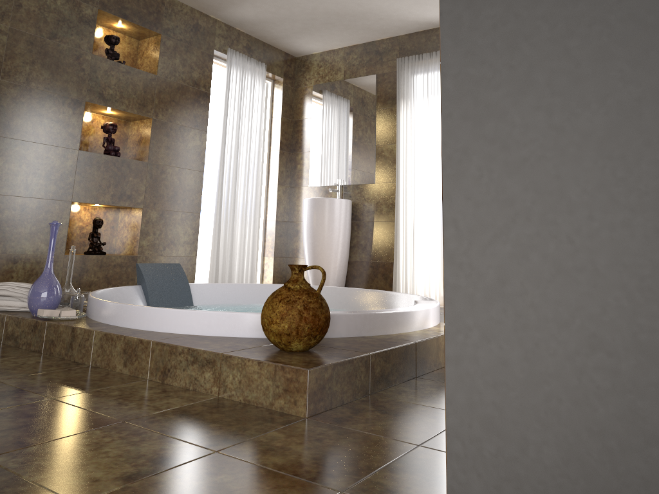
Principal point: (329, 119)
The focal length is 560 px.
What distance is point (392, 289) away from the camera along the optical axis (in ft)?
15.9

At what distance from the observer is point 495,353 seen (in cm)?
68

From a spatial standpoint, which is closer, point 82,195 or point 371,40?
point 82,195

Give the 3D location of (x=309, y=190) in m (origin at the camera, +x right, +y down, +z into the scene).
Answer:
(-0.21, 0.73, 5.64)

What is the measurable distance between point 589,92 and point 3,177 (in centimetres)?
367

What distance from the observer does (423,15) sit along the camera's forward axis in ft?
16.2

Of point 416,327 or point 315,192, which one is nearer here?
point 416,327

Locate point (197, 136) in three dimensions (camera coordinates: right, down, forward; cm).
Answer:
(-114, 15, 482)

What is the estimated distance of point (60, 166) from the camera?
378cm

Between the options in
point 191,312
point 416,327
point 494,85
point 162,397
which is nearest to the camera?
point 494,85

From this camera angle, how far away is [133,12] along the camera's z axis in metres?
4.40

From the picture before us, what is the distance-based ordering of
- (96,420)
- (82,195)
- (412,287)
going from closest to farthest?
(96,420)
(82,195)
(412,287)

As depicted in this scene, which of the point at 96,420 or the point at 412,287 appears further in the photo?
the point at 412,287

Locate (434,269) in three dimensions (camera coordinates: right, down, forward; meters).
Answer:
(0.88, 1.27, 4.68)

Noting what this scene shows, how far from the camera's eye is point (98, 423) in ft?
4.60

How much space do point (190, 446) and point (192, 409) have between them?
0.98 ft

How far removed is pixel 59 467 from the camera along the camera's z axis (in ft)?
3.68

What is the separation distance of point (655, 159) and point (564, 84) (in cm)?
14

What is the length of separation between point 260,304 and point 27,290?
1.45 metres

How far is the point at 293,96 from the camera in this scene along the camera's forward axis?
6010mm

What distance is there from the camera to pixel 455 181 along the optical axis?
0.75 metres

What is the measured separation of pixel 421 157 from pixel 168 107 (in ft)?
7.33

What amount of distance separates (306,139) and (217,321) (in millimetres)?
3791
